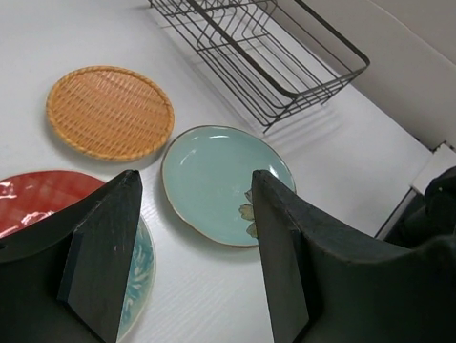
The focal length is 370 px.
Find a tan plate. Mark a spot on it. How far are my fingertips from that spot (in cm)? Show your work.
Where the fingertips would meet: pixel (194, 176), depth ≈ 14.9 cm
Tan plate: pixel (107, 111), depth ≈ 54.0 cm
Forward = object depth - fingertip depth = 54.0 - 14.9 = 39.1 cm
Right of the fingertips ≈ -14.1 cm
Down from the fingertips ≈ -5.1 cm
Total distance = sqrt(forward^2 + right^2 + down^2) = sqrt(39.1^2 + (-14.1)^2 + (-5.1)^2) = 41.9 cm
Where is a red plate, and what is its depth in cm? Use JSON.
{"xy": [16, 202], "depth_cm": 40.5}
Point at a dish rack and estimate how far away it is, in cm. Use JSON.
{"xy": [283, 60], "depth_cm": 80.0}
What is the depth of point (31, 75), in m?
0.546
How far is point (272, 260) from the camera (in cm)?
10.4
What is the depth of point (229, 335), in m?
0.404
